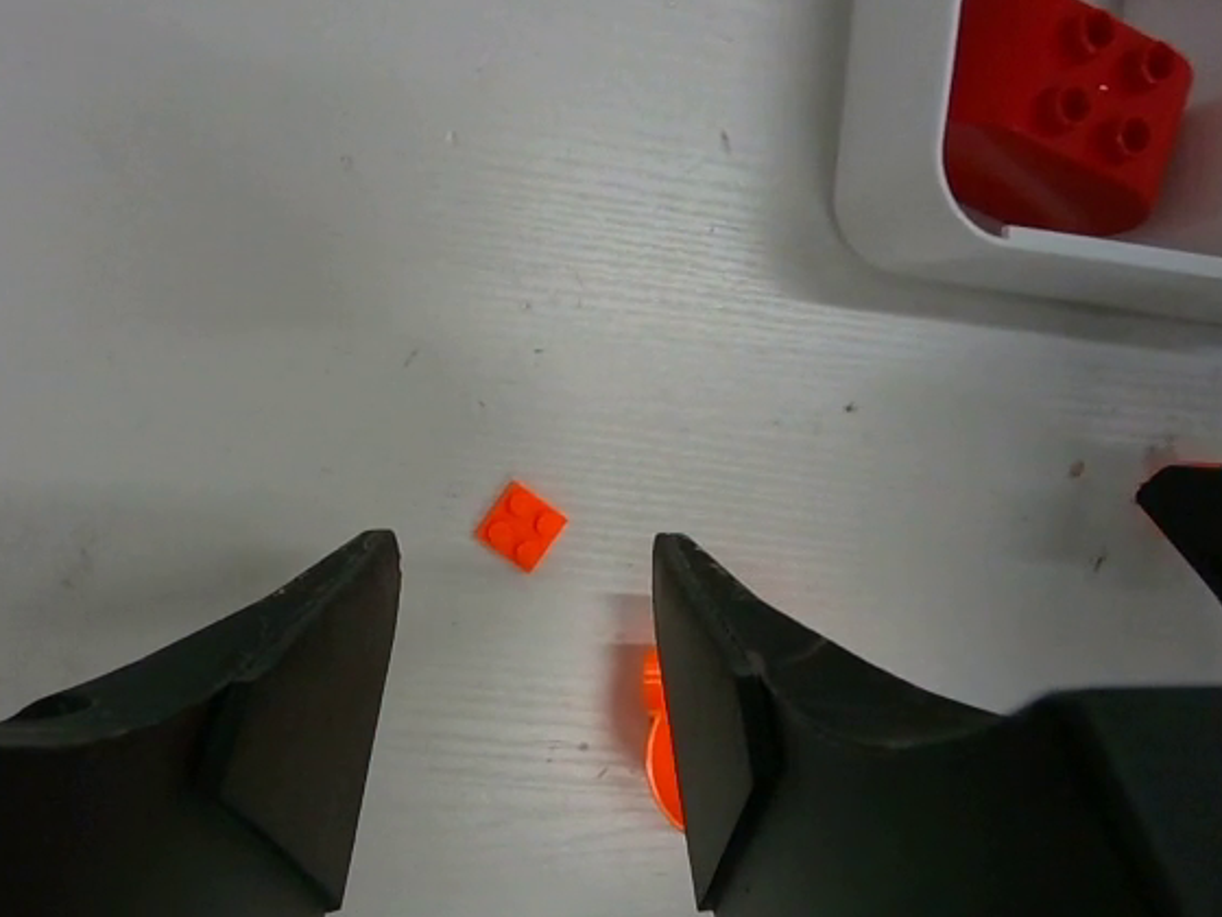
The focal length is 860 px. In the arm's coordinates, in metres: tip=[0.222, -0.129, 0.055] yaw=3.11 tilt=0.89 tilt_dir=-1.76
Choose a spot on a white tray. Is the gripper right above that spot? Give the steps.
White tray: at (1179, 269)
Spot straight below the gripper: (503, 524)
Gap right in the picture ≈ 0.143 m
Gap up in the picture ≈ 0.056 m
Picture right, in the arm's axes = (cos(yaw), sin(yaw)) = (cos(3.11), sin(3.11)) = (-1.000, 0.032)
Picture up, in the arm's axes = (-sin(yaw), cos(yaw)) = (-0.032, -1.000)
Move = gap right * picture right + gap up * picture up = 0.143 * (-1.000, 0.032) + 0.056 * (-0.032, -1.000) = (-0.145, -0.051) m
Target = tip + move = (0.222, -0.129) + (-0.145, -0.051) = (0.077, -0.180) m
Distance to move = sqrt((-0.145)^2 + (-0.051)^2) = 0.154 m
Lined up (within 0.02 m)? 0.154 >= 0.02, so no
